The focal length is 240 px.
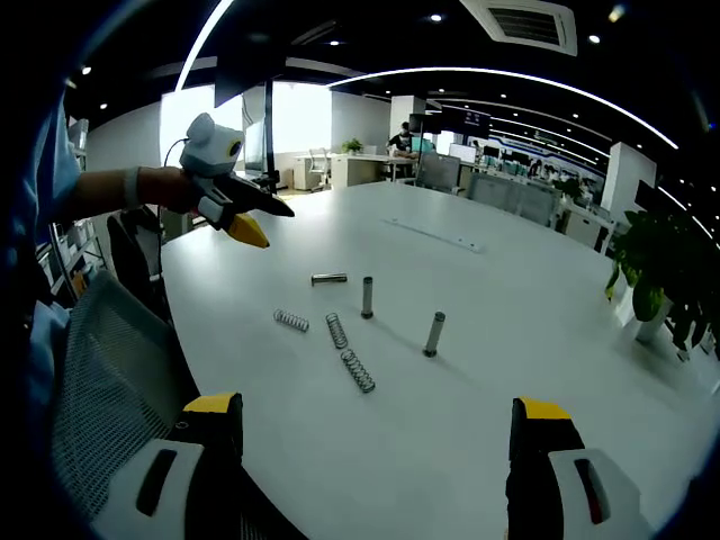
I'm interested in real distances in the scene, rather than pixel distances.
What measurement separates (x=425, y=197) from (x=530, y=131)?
6025 millimetres

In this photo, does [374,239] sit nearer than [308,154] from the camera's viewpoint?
Yes

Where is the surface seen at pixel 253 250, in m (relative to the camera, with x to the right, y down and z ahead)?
(-0.260, -0.082, 0.486)

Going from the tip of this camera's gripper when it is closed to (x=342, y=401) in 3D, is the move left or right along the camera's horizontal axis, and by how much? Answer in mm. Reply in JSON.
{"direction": "left", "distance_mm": 31}

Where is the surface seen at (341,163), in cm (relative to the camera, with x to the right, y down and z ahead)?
(-47.6, -206.1, 360.6)

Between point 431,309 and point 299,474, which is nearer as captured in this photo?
point 299,474

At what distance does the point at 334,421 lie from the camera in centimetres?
19.8

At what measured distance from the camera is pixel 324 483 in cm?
14.5

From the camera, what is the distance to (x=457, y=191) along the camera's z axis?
2.058 m

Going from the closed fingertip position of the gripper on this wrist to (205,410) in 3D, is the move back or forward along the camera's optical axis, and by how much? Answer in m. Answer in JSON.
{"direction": "back", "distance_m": 0.055}

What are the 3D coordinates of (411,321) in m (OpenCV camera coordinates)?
(0.056, 0.047, 0.319)

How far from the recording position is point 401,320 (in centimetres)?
32.0

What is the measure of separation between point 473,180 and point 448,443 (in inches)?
46.37

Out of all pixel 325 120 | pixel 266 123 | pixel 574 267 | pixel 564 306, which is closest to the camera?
pixel 564 306

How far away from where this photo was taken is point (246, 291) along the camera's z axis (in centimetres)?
35.8

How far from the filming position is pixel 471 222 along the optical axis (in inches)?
27.83

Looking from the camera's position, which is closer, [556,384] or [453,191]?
[556,384]

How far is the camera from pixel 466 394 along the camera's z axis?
223 millimetres

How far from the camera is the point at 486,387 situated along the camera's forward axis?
229mm

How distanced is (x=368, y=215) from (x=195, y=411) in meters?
0.681

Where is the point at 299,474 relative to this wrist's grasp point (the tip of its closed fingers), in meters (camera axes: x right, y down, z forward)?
(-0.063, 0.096, 0.024)

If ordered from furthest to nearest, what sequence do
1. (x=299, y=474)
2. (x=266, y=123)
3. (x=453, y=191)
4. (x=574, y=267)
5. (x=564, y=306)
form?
(x=453, y=191)
(x=266, y=123)
(x=574, y=267)
(x=564, y=306)
(x=299, y=474)

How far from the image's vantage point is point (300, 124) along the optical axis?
387.3 centimetres

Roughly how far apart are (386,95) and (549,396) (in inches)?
254.91

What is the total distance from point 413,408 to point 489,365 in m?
0.115

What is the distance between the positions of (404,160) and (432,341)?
11.754 feet

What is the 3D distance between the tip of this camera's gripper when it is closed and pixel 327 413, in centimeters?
10.8
